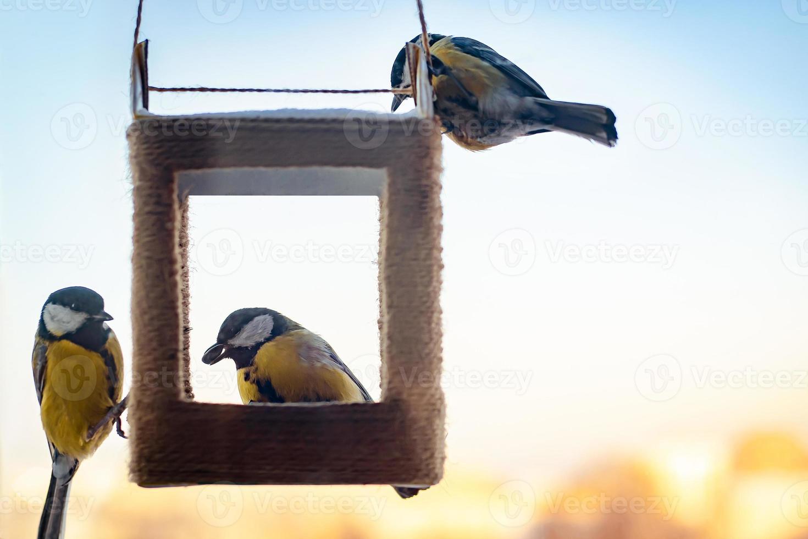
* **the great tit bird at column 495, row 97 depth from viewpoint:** 55.7 cm
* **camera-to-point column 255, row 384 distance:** 54.2 cm
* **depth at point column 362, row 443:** 43.7 cm
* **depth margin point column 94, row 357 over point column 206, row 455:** 17.0 cm
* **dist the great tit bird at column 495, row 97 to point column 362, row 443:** 21.3 cm
